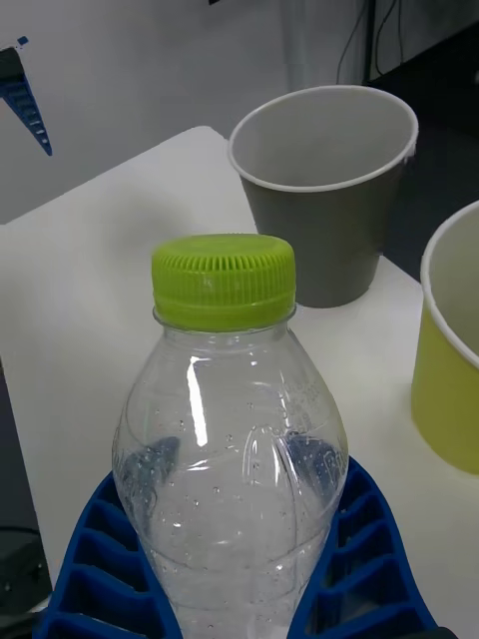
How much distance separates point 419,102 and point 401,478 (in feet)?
7.718

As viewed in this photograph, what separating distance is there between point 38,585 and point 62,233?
2.698ft

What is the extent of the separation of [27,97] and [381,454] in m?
0.544

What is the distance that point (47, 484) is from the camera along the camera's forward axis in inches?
19.78

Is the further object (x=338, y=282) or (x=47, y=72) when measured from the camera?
(x=47, y=72)

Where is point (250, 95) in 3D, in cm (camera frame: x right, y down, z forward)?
(7.8, -114.3, 195.3)

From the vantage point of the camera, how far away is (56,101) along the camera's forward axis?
149.6 cm

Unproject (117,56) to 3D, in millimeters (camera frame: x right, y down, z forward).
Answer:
(-462, -1043, 1514)

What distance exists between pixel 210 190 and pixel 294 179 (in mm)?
270

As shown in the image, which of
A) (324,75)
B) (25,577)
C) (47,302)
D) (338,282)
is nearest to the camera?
(338,282)

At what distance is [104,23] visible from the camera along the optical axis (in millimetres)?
1424

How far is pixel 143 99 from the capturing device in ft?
5.494

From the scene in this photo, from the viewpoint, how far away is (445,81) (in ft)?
7.233

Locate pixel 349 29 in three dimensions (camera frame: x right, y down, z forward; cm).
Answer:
(59.3, -152.1, 200.5)

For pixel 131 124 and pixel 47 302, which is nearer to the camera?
pixel 47 302

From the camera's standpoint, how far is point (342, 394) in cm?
49.7

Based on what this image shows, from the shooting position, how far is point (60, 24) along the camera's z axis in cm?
135.7

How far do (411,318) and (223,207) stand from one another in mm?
411

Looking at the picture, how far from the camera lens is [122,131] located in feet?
5.618

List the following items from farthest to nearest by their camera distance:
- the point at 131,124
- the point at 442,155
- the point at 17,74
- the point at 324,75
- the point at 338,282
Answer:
1. the point at 324,75
2. the point at 442,155
3. the point at 131,124
4. the point at 338,282
5. the point at 17,74

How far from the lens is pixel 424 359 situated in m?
0.341

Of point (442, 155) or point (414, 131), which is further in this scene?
point (442, 155)

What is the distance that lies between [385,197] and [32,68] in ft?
5.029
